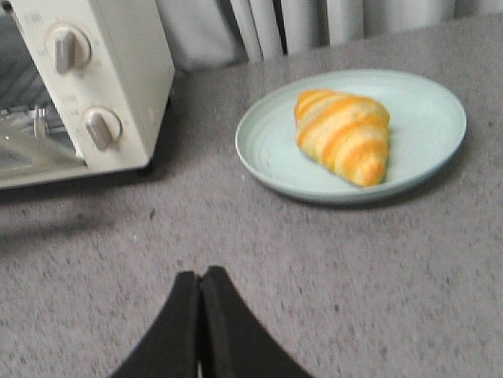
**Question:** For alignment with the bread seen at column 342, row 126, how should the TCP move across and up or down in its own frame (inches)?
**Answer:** 4.9 inches right, 1.1 inches down

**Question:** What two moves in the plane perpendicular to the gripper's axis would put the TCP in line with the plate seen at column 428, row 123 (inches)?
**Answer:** 8.4 inches right, 1.4 inches down

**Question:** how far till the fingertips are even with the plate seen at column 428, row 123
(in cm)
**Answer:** 32.2 centimetres

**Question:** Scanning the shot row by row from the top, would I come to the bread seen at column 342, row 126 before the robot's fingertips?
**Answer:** Yes

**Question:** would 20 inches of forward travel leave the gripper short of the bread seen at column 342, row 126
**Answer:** No

